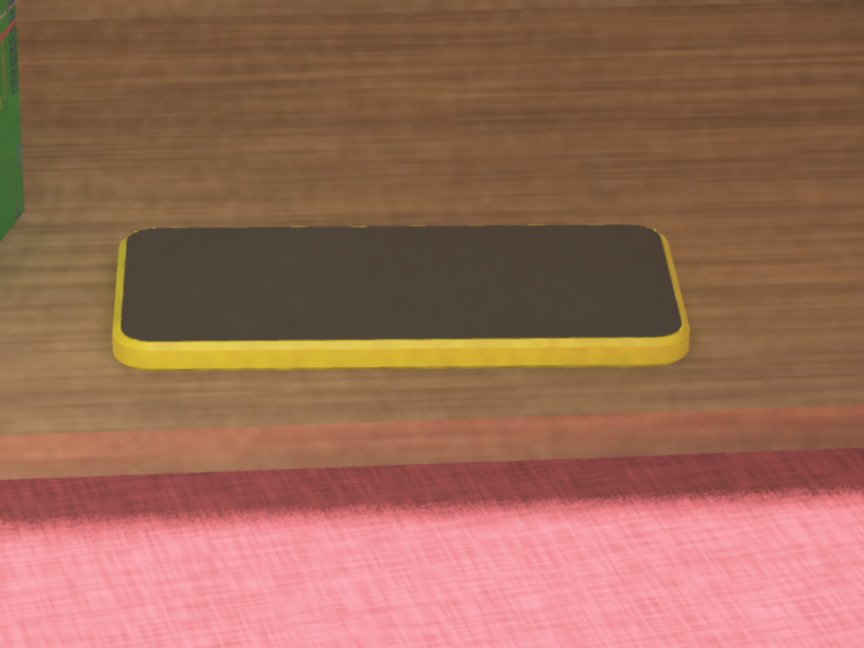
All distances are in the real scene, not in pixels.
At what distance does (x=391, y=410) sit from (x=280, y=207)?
0.396 feet

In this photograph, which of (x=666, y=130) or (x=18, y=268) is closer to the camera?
(x=18, y=268)

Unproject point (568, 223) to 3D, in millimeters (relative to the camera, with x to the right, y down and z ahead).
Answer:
(37, -27, 949)

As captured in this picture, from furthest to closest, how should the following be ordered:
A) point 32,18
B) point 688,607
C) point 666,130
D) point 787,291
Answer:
1. point 32,18
2. point 666,130
3. point 787,291
4. point 688,607

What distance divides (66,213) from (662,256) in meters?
0.164

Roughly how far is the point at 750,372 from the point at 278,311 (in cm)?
11.9

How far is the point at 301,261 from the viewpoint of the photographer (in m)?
0.906

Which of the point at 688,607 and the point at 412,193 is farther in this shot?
the point at 412,193

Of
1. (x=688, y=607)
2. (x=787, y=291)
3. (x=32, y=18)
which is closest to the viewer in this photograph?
(x=688, y=607)

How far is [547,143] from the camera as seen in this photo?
3.269ft

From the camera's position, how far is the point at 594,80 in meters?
1.038

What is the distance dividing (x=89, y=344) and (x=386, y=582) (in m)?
0.122

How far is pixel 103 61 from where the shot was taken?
3.433ft

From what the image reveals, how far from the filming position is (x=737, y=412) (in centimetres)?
85.5

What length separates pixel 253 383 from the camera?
86.3 centimetres

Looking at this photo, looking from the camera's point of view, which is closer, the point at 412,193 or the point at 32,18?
the point at 412,193

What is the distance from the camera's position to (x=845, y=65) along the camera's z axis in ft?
3.451

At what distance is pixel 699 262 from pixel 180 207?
14.3 cm

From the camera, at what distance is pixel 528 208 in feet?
3.139

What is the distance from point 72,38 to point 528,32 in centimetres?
13.9

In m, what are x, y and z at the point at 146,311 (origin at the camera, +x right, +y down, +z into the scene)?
(-0.072, -0.003, 0.879)

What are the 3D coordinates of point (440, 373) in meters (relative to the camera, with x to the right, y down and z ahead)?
(0.002, 0.012, 0.869)

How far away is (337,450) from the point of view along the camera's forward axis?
2.783 ft
